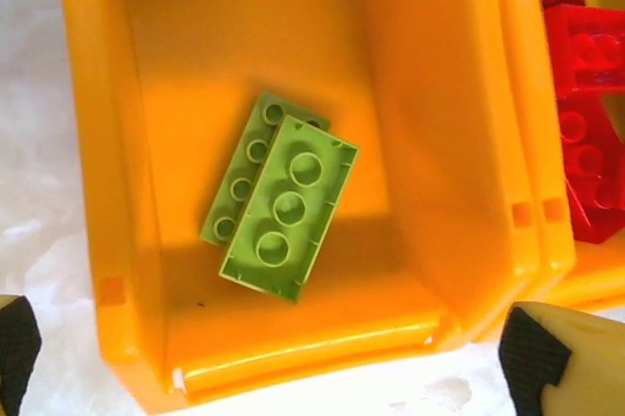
In the camera's view, which way would the red lego near (592, 40) need to slide to line up with the lime green lego near (272, 253): left or right?
Answer:
left
Seen from the camera, would moving leftward make the gripper's sideways miss of the red lego near (592, 40) worse?
Answer:
yes
To crop the lime green lego near (272, 253) out of the photo while keeping the red lego near (592, 40), which edge should you trim from: bottom or top?
Answer:
bottom
